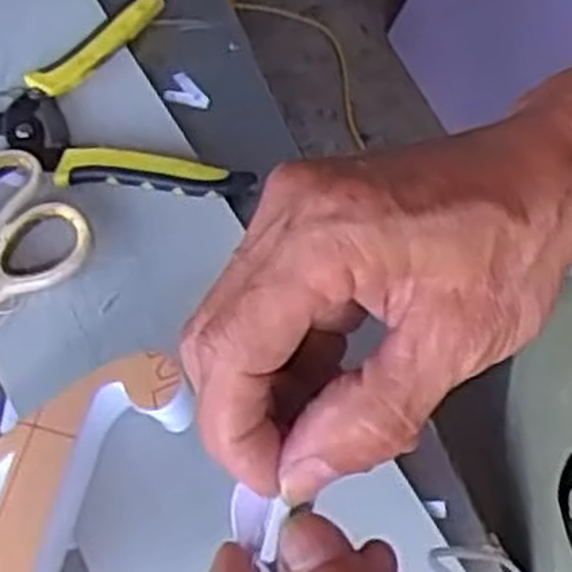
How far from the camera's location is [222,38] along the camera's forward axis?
57.2 cm

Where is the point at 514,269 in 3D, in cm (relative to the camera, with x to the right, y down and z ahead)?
(6.0, -0.5, 26.2)

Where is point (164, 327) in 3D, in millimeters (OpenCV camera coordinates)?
(-60, 19, 493)

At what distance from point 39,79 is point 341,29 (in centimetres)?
100.9

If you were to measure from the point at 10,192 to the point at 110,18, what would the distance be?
11.8 cm

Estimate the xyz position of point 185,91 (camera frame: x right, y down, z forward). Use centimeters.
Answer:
(-5.6, -11.0, 55.0)

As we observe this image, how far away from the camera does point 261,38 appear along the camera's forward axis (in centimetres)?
146.2

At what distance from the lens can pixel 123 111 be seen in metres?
0.543

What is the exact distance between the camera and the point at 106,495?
0.457 meters

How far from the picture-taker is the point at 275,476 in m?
0.271

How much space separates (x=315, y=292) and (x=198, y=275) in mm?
257

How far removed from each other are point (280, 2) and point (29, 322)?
1.117 metres

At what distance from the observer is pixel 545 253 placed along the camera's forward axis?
265 millimetres

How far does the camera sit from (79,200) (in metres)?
0.512

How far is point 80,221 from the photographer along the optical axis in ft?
1.638

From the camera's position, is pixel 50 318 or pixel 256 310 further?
pixel 50 318

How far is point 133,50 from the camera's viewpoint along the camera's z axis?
1.827ft

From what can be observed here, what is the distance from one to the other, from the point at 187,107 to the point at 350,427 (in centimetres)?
32.5

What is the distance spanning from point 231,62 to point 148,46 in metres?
0.049

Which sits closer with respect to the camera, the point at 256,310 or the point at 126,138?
the point at 256,310
